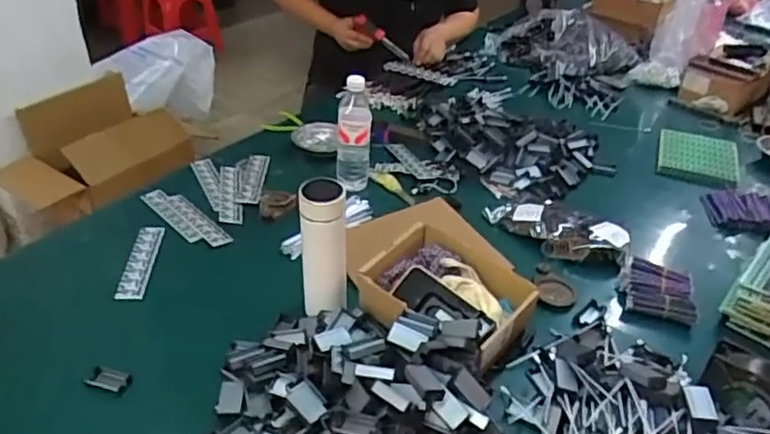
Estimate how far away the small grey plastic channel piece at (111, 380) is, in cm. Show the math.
Endpoints: (84, 379), (125, 389)
Actual size ≈ 5.8 cm
Apparent size = √((125 - 84)² + (389 - 379)²) = 42 px
Focal length ≈ 630 px
Distance = focal length · actual size / apparent size = 630 · 5.8 / 42 = 87.0 cm
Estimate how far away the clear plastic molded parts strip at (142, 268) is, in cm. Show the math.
Endpoints: (152, 226), (127, 300)
Actual size ≈ 13.1 cm
Apparent size = √((152 - 127)² + (300 - 226)²) = 78 px
Distance = focal length · actual size / apparent size = 630 · 13.1 / 78 = 105.8 cm
